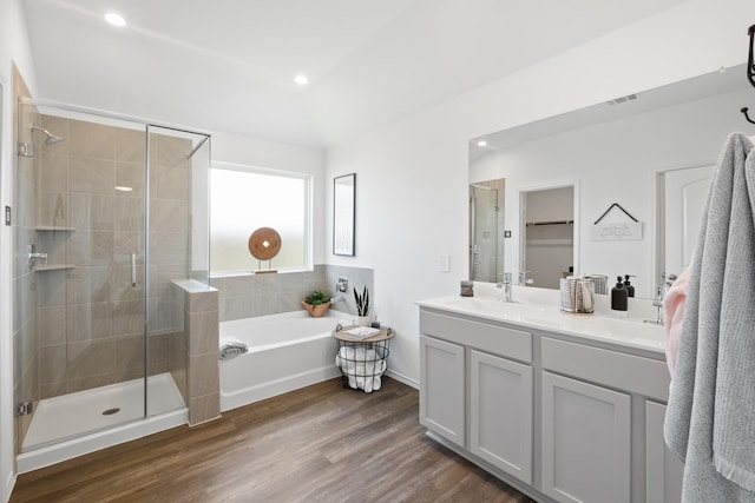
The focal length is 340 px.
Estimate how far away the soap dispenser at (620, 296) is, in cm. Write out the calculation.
Endpoints: (619, 276), (619, 312)
Real span ~ 18.8 cm
Span in pixels = 312 - 276 = 36 px
Depth = focal length * real span / span in pixels = 340 * 18.8 / 36 = 177.6 cm
